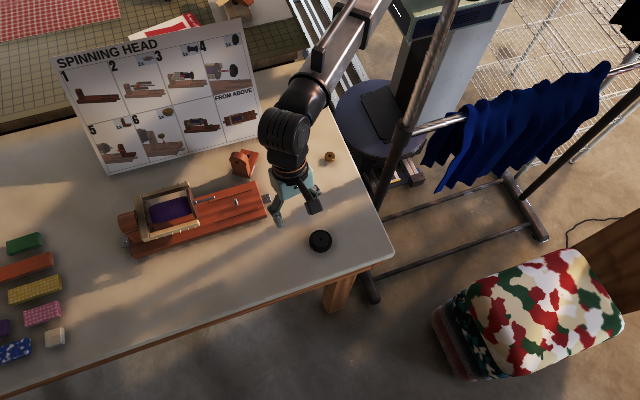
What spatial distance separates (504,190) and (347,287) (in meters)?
1.089

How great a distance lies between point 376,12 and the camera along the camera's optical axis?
2.804 feet

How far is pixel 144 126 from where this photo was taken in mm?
1039

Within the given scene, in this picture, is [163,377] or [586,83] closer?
[586,83]

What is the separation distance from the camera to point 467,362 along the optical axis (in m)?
1.506

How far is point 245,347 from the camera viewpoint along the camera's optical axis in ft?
5.617

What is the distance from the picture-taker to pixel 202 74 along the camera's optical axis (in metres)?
1.015

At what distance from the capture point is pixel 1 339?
90.7cm

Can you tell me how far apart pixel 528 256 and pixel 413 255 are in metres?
0.527

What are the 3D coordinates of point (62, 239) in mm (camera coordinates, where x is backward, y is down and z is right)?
(-1007, 94, -612)

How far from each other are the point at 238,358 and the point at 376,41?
6.061 feet

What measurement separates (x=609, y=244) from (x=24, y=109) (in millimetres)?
1789

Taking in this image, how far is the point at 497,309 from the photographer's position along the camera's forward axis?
50.26 inches

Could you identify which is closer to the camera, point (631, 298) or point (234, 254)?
point (234, 254)

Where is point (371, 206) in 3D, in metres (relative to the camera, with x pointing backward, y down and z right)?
(-1.074, 0.016, 0.131)

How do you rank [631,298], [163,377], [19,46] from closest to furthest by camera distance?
1. [19,46]
2. [631,298]
3. [163,377]

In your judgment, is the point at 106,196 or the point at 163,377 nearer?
the point at 106,196

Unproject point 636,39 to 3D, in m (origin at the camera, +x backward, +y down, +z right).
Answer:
(-1.085, -0.411, 0.810)

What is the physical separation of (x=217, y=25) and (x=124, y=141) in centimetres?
36.3

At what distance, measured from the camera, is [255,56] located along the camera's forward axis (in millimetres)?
1246

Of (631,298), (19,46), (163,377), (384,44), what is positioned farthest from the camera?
(384,44)

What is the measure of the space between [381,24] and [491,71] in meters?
0.692

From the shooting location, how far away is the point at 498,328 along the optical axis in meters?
1.261
